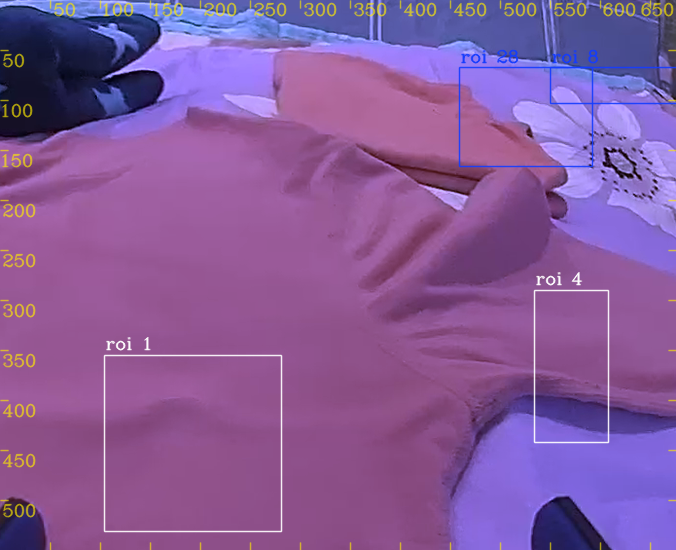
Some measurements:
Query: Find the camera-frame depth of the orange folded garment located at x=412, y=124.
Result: Roughly 40.0 centimetres
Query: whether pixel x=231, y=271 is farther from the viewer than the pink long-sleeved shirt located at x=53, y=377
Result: Yep
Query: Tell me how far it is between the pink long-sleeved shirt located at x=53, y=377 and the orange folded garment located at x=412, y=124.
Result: Roughly 28.9 centimetres
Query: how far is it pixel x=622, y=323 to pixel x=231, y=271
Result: Roughly 18.4 centimetres
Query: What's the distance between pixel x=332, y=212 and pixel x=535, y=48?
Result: Roughly 81.3 centimetres
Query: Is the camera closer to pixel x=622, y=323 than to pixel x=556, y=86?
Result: Yep
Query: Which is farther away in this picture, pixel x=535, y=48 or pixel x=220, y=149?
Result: Pixel x=535, y=48
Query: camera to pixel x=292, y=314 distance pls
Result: Roughly 24.3 centimetres
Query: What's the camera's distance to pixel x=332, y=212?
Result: Roughly 29.8 centimetres
